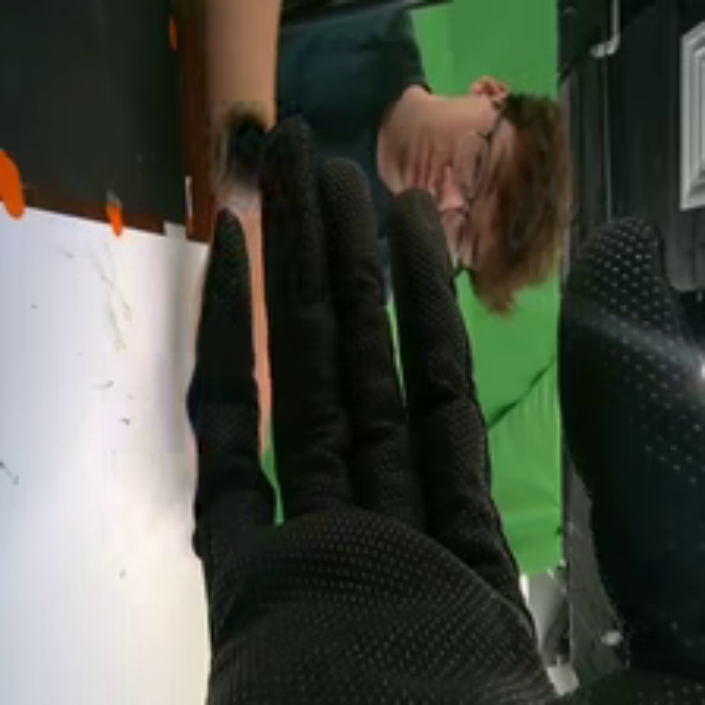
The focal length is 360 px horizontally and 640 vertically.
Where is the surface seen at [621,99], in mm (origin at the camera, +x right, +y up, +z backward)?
(1896, 1008, -2513)

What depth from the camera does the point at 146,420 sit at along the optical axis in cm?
29.7

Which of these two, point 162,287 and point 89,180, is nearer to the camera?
point 89,180

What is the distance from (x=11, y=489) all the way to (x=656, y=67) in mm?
3074

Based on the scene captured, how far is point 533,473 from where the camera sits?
1.48 metres

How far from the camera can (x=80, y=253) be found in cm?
23.7

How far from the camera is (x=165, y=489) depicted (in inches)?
12.53

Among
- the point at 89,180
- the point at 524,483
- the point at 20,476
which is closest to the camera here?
the point at 20,476

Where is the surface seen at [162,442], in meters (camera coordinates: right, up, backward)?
(-0.175, -0.047, -0.319)

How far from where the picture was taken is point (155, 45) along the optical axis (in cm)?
34.7

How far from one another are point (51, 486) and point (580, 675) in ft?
11.50

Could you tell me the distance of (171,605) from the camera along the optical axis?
31.7 centimetres

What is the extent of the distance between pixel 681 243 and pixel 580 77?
102.0 cm

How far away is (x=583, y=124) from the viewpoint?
2.78 metres

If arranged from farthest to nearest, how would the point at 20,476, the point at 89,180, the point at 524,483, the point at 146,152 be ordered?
the point at 524,483, the point at 146,152, the point at 89,180, the point at 20,476

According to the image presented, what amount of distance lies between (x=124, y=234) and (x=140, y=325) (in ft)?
0.14

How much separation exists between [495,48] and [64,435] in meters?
1.67

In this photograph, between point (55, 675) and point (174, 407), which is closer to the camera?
point (55, 675)

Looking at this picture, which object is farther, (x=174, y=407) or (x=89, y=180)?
(x=174, y=407)

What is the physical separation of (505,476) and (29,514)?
5.045ft

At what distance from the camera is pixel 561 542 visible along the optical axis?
1.49m

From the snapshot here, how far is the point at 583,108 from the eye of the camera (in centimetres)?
276.2

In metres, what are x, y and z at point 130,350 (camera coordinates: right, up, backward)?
(-0.180, 0.000, -0.282)
